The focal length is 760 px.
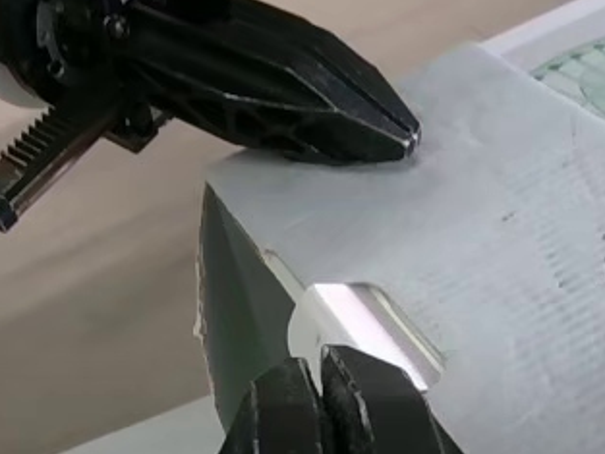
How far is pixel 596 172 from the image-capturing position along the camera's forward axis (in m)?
0.168

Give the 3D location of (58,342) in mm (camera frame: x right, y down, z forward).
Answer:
(-90, 43, 274)

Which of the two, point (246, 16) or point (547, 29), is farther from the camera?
point (547, 29)

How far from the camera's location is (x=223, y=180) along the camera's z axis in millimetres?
186

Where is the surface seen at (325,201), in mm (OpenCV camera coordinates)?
(5, -5, 175)

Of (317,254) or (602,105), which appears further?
(602,105)

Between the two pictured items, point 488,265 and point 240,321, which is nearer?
point 488,265

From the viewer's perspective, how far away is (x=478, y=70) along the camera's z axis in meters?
0.202

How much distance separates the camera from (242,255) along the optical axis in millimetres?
178

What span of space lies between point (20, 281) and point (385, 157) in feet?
0.611

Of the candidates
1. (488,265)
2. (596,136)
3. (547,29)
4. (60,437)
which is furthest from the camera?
(60,437)

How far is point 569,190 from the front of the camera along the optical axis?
165 millimetres

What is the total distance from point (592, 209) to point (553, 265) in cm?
1.8

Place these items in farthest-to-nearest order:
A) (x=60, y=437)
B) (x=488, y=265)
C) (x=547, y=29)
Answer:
(x=60, y=437) > (x=547, y=29) > (x=488, y=265)

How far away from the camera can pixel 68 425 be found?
244 mm

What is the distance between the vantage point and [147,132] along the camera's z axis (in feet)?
0.692

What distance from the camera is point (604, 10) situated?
0.700ft

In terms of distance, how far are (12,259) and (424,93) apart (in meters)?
0.196

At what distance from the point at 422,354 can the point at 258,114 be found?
0.226 feet

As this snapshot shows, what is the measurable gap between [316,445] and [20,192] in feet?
0.433

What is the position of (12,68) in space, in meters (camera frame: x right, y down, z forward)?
(-0.073, -0.039, 0.192)

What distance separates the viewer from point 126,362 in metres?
0.261

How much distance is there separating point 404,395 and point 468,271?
7.6 centimetres
